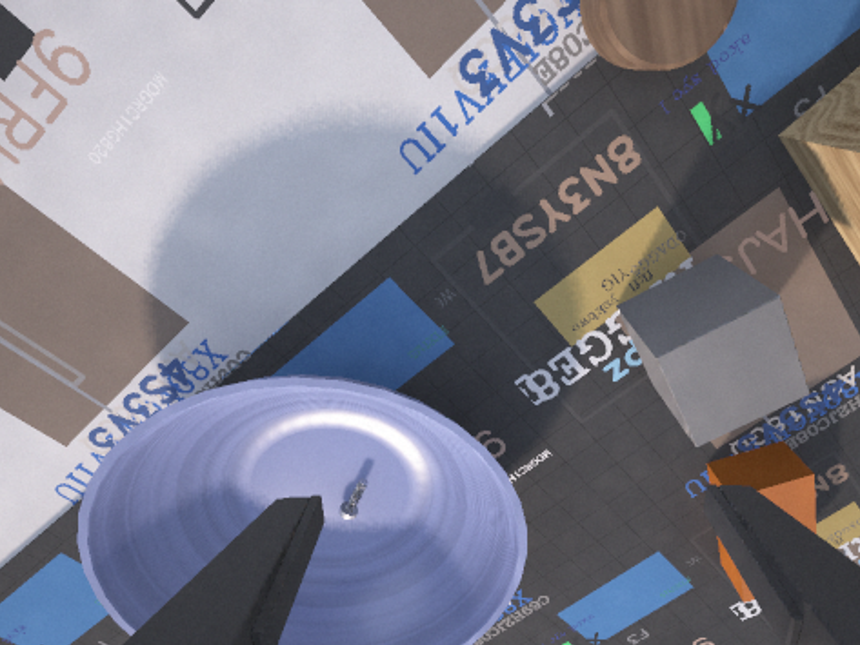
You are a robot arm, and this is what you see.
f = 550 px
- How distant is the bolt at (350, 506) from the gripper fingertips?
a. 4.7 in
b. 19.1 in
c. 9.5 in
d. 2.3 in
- a. 4.7 in
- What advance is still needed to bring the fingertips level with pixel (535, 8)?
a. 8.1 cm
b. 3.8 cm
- a. 8.1 cm
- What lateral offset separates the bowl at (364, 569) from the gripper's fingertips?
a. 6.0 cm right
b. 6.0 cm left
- b. 6.0 cm left
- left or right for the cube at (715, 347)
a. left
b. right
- b. right
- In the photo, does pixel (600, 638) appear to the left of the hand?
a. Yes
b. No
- b. No
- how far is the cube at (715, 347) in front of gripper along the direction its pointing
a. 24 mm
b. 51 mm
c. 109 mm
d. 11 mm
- b. 51 mm
